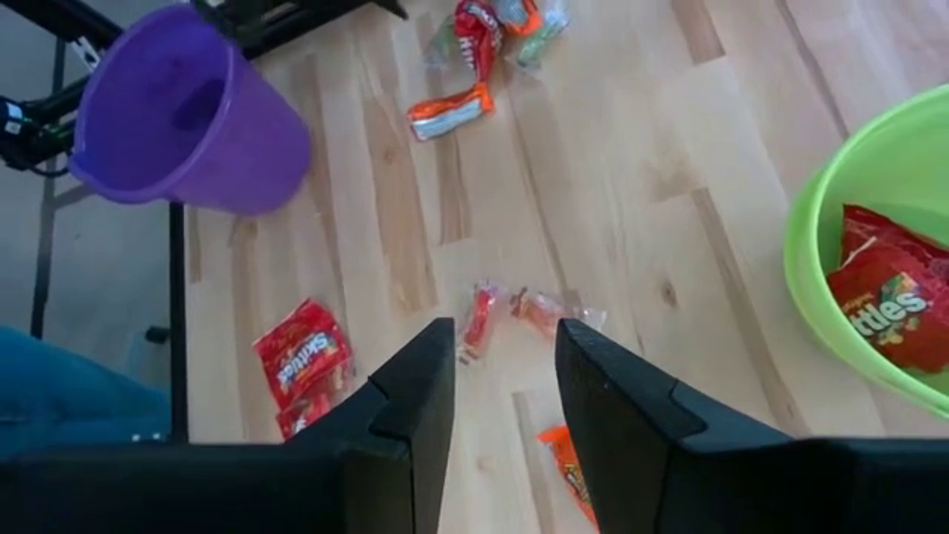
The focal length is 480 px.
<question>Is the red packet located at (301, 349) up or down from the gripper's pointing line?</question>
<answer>In the gripper frame, the vertical direction toward the red packet located at (301, 349) is down.</answer>
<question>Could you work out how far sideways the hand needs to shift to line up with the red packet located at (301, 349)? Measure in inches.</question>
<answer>Around 6.3 inches left.</answer>
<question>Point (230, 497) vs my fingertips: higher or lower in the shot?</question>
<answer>In the shot, point (230, 497) appears lower than the fingertips.</answer>
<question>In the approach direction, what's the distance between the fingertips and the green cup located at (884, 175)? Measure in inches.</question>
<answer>The green cup located at (884, 175) is 6.8 inches ahead.</answer>
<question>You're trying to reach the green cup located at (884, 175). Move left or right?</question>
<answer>It's right for the green cup located at (884, 175).</answer>
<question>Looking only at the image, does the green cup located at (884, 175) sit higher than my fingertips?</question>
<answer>Yes.</answer>
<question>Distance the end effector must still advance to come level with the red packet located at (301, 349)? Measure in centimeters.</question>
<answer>Around 26.9 centimeters forward.</answer>
